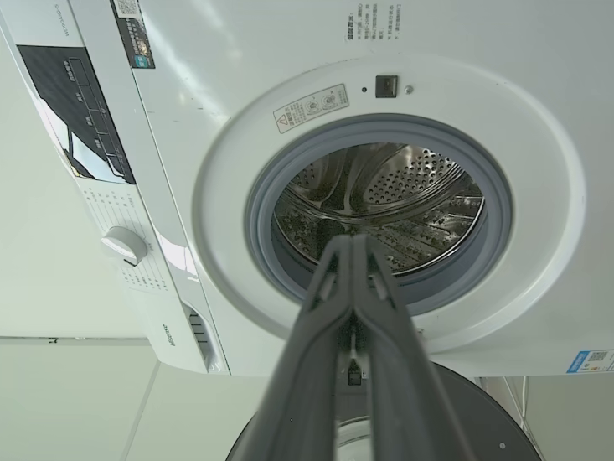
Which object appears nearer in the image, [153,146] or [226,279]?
[153,146]

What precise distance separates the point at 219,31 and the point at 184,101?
0.081m

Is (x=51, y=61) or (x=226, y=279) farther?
(x=226, y=279)

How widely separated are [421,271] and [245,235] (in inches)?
11.78

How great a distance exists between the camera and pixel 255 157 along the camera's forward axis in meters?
0.475

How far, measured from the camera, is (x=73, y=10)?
38.2 cm

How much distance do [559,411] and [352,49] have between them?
1071mm

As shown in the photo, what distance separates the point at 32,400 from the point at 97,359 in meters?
0.249

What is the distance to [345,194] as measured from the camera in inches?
37.35

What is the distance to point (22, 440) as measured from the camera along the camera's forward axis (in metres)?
1.467

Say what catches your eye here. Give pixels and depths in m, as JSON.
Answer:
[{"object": "door", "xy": [484, 448], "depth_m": 0.544}]

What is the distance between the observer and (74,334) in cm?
185.4

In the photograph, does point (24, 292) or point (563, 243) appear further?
point (24, 292)

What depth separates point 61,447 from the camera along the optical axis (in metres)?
1.430

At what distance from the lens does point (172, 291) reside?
0.624 meters

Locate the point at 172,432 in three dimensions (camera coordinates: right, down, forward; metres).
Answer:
(-0.447, 0.671, 1.415)

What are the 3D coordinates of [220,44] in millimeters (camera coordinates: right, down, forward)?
(-79, -169, 381)

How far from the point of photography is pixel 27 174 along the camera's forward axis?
130.9 centimetres
